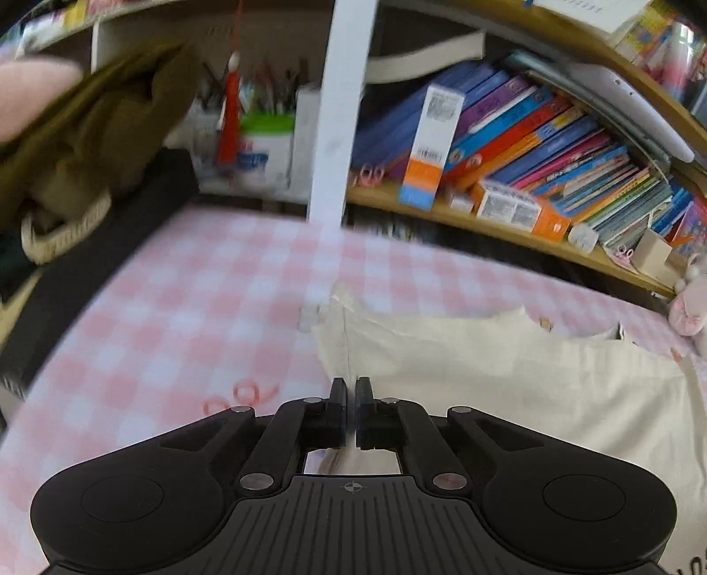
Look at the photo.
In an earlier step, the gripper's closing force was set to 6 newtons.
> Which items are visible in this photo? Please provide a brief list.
Books, cream fabric, checked cloth, shelf, gripper.
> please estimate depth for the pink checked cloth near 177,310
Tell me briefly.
Around 24.8 cm.
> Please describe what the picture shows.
A black gripper is positioned over cream fabric on a pink and white checked surface, with a shelf of colourful books behind it.
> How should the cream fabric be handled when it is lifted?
It should be grasped gently at an edge and raised slowly to avoid stretching or creasing it.
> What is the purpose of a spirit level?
A spirit level is used to check whether a surface is horizontal or vertical.
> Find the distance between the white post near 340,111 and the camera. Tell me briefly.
Approximately 30.0 cm.
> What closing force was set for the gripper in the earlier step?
The closing force was set to 6 newtons.
